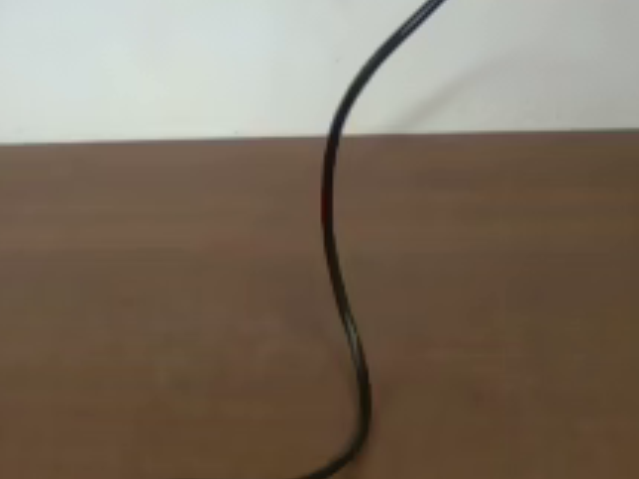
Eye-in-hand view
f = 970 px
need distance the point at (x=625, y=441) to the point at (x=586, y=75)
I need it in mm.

298

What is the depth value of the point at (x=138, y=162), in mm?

626

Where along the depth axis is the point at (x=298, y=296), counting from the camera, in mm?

468

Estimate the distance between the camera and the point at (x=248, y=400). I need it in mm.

400

